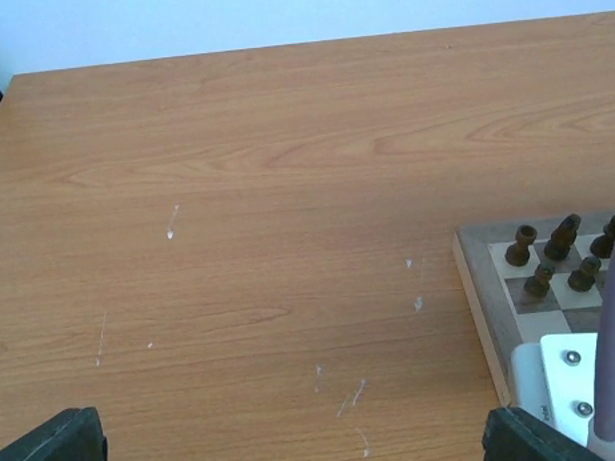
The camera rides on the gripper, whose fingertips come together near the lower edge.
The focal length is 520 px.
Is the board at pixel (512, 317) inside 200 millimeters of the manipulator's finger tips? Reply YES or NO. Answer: NO
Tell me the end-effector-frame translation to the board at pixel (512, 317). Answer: right: 151 millimeters, down: 119 millimeters, forward: 234 millimeters
